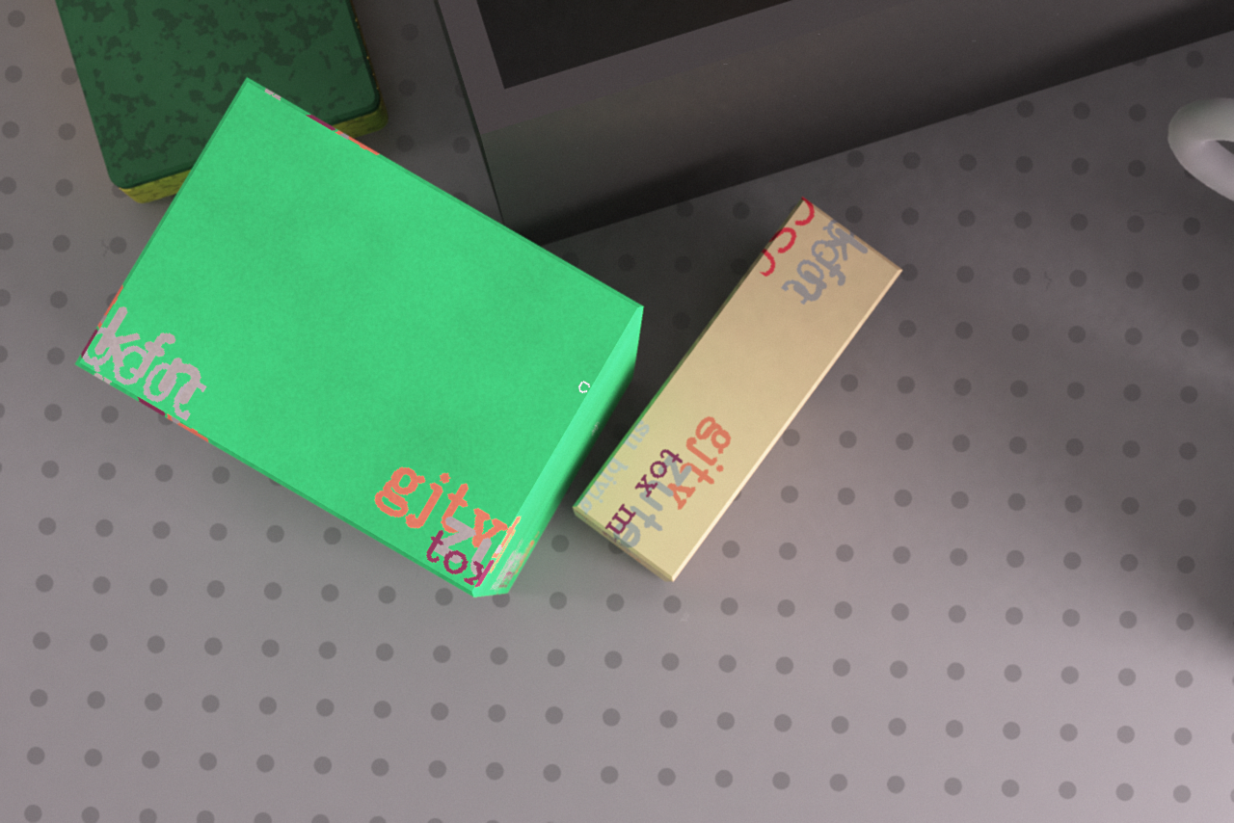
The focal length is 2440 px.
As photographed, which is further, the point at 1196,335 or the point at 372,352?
the point at 1196,335

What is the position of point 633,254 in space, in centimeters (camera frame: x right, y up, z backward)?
(0.4, 4.1, -63.2)

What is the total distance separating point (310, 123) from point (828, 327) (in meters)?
0.147

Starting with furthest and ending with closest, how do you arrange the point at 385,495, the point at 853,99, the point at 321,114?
the point at 321,114
the point at 853,99
the point at 385,495

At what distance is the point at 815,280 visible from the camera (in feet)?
1.843

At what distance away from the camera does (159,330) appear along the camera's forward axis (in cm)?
46.4

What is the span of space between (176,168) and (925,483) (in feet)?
0.674

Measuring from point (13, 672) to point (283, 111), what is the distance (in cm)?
22.0

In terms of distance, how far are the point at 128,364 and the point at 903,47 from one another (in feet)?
0.569

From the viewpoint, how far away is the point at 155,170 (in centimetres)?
60.3

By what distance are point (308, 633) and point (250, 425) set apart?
172 mm

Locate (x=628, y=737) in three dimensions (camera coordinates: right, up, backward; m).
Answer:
(0.003, -0.083, -0.624)

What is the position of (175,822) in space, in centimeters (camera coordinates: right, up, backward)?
(-11.2, -10.5, -62.2)

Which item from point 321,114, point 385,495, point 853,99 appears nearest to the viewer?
point 385,495

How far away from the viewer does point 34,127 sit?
63.4 cm

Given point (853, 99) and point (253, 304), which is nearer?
point (253, 304)

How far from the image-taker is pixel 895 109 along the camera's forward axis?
59.0cm

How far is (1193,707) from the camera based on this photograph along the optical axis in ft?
2.051

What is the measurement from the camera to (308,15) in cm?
60.6

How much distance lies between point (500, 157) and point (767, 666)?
18.8 centimetres

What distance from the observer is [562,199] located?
22.33 inches

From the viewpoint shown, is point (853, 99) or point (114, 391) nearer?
point (853, 99)

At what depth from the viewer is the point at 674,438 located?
559 millimetres
